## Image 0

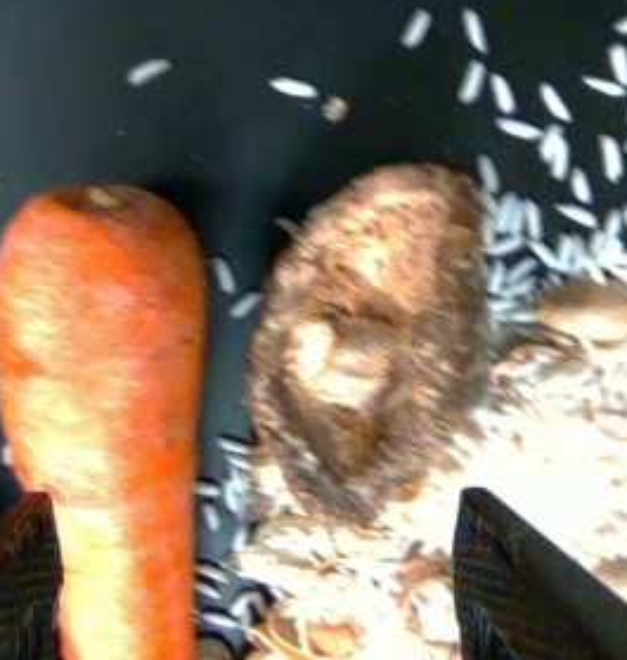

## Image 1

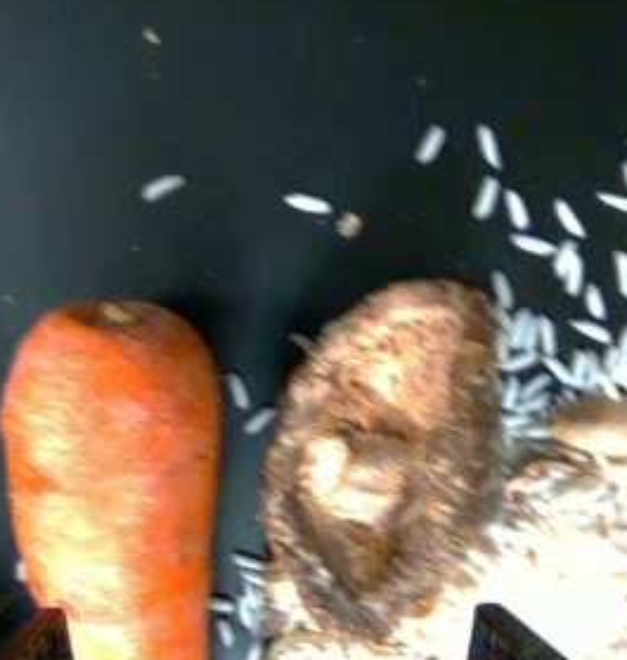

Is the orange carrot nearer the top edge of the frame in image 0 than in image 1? Yes.
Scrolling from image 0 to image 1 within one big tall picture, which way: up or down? Up.
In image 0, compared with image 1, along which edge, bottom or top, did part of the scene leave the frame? Top.
